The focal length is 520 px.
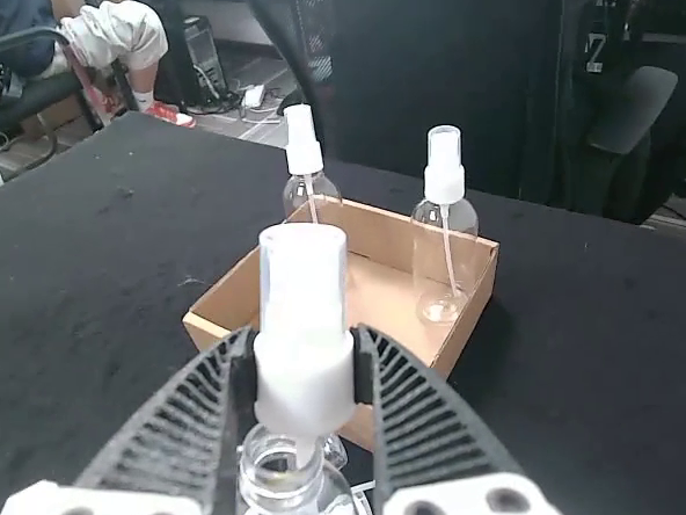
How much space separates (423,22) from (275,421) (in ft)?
1.68

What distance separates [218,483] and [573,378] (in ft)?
0.93

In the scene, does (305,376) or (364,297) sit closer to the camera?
(305,376)

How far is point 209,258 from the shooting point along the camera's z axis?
1.399 ft

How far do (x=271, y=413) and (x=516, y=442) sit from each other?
215 millimetres

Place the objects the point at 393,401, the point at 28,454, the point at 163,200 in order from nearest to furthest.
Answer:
the point at 393,401 < the point at 28,454 < the point at 163,200

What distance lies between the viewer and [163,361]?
1.157 feet

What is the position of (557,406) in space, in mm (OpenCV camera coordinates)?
(123, 85, 306)

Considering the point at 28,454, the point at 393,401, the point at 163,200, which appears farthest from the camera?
the point at 163,200

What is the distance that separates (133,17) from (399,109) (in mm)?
1372

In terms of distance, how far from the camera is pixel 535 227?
1.350ft

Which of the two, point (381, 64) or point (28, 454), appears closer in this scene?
point (28, 454)

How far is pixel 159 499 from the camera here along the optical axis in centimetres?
7.7

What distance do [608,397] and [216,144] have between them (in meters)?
0.43

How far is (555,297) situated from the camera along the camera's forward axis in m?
0.36

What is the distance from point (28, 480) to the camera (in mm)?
302

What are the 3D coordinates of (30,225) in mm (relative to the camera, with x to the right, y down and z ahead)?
(-287, -29, 482)

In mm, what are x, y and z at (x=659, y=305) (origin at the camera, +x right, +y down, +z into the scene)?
(207, 31, 349)

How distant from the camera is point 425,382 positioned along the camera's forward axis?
108 millimetres

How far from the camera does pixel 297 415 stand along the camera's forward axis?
4.77 inches

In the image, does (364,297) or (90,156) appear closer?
(364,297)

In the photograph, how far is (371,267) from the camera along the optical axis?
0.40 metres

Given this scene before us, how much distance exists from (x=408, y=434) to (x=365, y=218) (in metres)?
0.30
